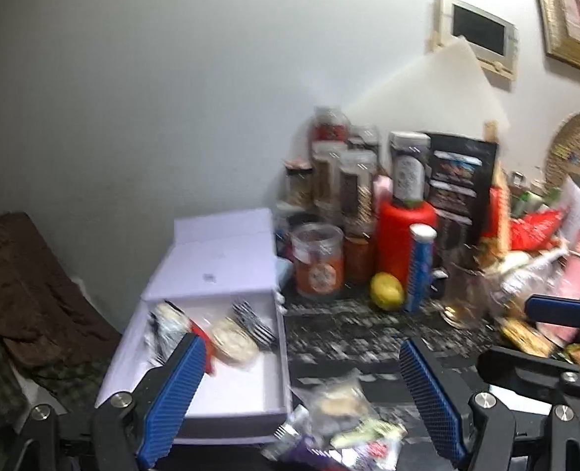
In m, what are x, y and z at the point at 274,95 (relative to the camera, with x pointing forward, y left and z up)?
(0.603, 0.035, 0.299)

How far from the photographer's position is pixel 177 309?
0.429 meters

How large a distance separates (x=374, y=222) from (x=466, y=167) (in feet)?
0.627

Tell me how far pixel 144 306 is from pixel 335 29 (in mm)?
645

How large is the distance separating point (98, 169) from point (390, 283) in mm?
740

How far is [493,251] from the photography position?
41.2 centimetres

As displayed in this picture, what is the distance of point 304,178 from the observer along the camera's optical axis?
2.051ft

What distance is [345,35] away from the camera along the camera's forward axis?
538mm

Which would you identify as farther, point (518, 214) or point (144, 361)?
point (518, 214)

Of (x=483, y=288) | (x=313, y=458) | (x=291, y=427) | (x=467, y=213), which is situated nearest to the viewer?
(x=313, y=458)

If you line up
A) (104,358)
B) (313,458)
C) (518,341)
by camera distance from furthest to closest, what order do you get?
(104,358), (518,341), (313,458)

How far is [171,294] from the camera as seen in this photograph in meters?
0.455

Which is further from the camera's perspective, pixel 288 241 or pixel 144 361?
pixel 288 241

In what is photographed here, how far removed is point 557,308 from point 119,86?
2.773 feet

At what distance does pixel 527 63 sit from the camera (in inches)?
19.88

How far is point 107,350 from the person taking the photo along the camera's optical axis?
75.1 cm

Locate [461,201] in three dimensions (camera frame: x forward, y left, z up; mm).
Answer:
(461, -291, 62)

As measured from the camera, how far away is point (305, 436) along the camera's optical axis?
0.241 metres

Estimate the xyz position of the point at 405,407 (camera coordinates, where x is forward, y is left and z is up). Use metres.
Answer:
(0.302, -0.137, -0.203)

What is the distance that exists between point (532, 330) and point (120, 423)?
481mm

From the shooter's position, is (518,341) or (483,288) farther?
(483,288)

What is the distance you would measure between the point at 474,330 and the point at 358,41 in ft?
1.964

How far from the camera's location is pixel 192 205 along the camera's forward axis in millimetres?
711
